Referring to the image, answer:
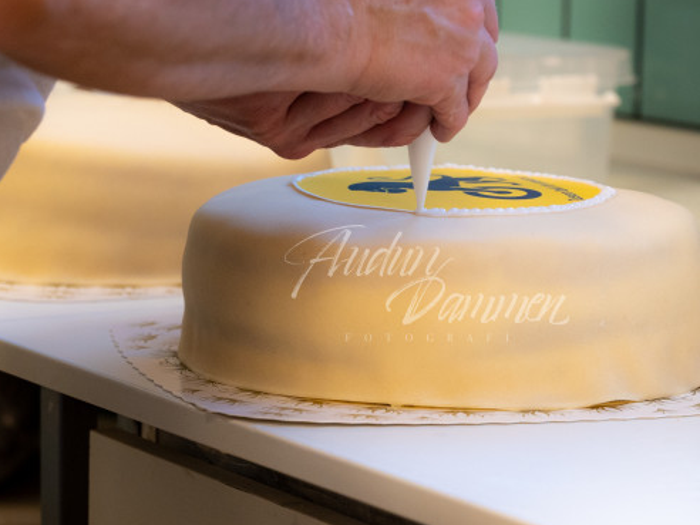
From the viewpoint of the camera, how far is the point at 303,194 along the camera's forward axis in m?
1.09

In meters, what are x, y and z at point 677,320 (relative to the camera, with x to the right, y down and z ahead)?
(0.20, 0.04, 1.00)

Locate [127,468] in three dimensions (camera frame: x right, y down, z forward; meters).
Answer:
(-0.15, 0.14, 1.08)

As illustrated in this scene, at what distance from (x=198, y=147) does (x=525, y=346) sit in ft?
1.59

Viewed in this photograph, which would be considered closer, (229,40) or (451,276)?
(229,40)

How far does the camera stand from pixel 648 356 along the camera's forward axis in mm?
989

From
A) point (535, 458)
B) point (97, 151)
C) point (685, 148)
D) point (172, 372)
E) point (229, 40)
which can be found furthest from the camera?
point (685, 148)

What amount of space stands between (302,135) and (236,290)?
0.13m

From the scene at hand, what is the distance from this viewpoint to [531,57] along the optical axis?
66.0 inches

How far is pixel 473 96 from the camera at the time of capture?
95 cm

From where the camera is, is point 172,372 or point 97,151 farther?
point 97,151

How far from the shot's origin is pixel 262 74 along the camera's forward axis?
0.79 m

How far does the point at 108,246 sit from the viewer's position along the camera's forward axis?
1.32 meters

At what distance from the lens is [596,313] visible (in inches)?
38.1

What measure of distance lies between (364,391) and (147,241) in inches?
15.9

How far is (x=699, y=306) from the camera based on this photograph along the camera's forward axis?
1.02m

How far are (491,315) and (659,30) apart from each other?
102cm

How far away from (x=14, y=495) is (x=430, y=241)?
844mm

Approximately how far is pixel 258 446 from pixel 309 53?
0.24 m

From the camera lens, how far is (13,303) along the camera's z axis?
1267 millimetres

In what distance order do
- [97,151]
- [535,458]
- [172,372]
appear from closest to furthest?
[535,458] < [172,372] < [97,151]

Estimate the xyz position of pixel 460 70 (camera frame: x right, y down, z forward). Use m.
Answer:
(0.06, -0.11, 0.91)

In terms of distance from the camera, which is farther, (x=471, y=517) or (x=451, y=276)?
(x=451, y=276)
